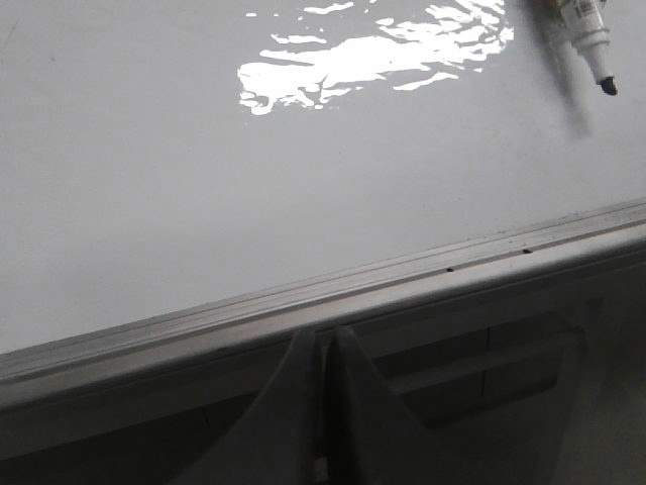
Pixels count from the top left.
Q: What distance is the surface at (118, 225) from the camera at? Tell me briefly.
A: Depth: 187mm.
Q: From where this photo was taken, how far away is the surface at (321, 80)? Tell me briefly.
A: Around 206mm.
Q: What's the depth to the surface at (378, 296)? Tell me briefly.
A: Roughly 186mm.
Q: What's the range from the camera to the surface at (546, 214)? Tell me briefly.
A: 205mm.
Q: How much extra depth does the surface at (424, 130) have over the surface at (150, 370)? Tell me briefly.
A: Close to 43mm.
